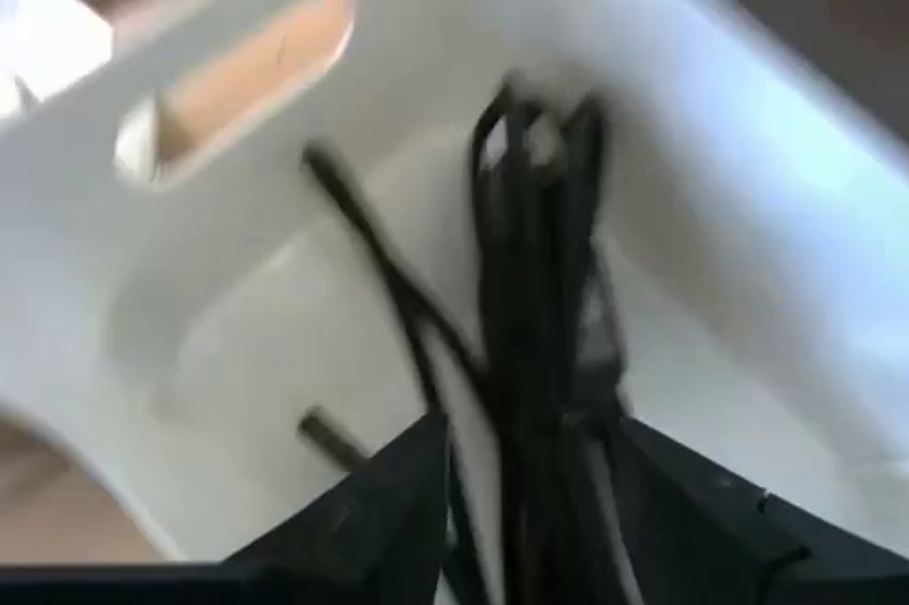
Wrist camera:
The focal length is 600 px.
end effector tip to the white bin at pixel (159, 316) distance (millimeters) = 102
